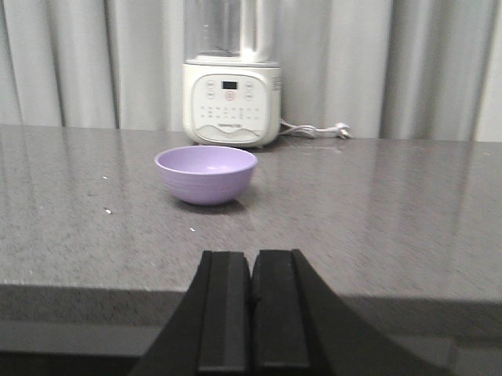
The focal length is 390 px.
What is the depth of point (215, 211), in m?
0.501
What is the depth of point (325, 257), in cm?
40.1
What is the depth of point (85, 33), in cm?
89.6
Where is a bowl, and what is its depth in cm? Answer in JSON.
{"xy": [209, 164], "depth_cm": 57.7}
